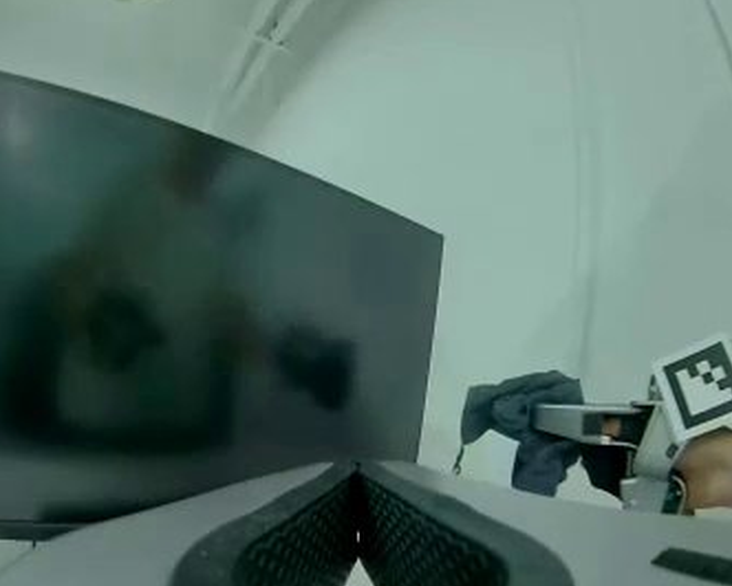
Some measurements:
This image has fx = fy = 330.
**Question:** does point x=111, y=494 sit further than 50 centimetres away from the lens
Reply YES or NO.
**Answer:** NO

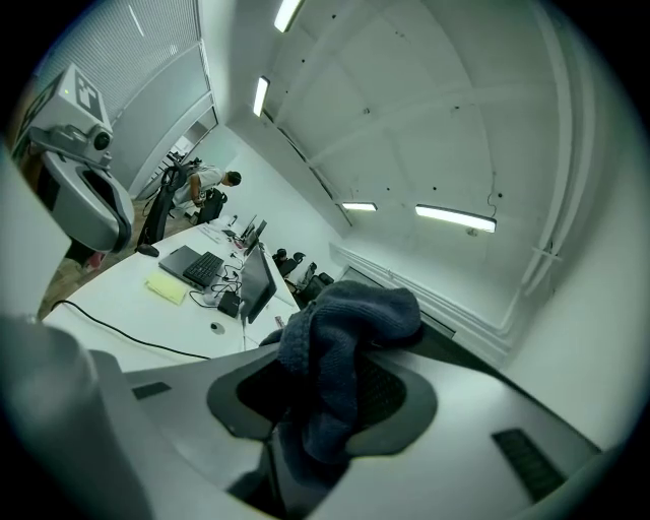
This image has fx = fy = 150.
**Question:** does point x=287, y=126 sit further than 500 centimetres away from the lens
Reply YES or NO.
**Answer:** NO

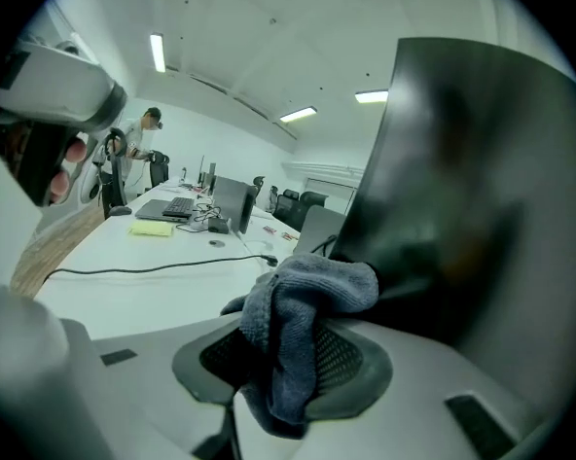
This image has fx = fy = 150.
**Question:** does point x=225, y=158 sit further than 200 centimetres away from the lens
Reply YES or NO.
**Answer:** YES

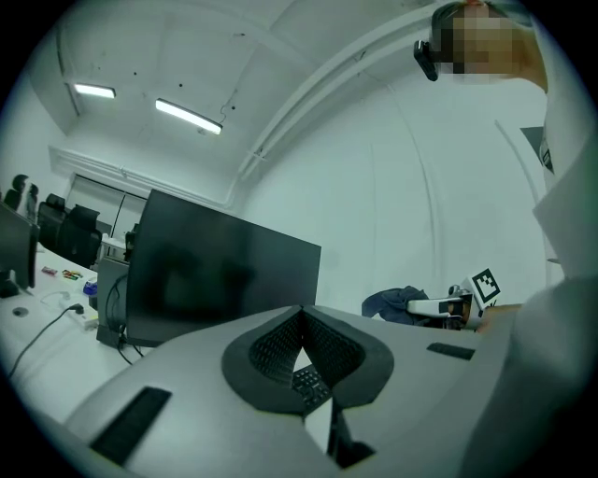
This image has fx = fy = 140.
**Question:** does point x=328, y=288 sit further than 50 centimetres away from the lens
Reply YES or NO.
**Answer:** YES

